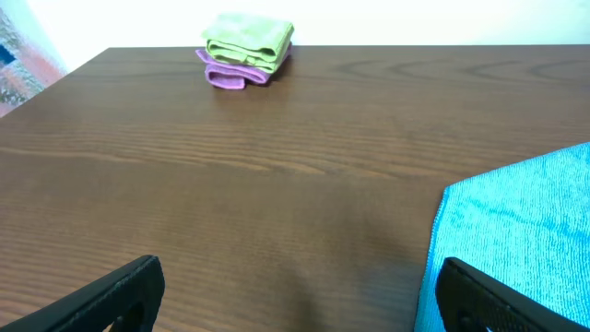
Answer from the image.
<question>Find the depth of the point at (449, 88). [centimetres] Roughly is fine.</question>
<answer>43 centimetres</answer>
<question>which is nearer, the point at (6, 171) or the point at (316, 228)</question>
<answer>the point at (316, 228)</answer>
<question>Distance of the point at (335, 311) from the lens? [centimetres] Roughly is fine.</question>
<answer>22 centimetres</answer>
